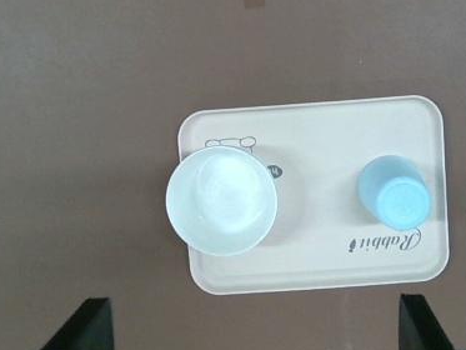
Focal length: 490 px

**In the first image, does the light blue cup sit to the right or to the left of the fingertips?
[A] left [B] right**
B

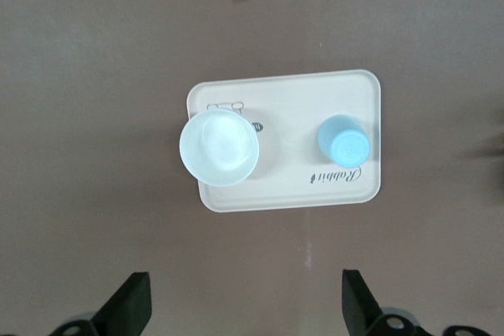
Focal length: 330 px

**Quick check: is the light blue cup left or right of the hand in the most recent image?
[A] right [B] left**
A

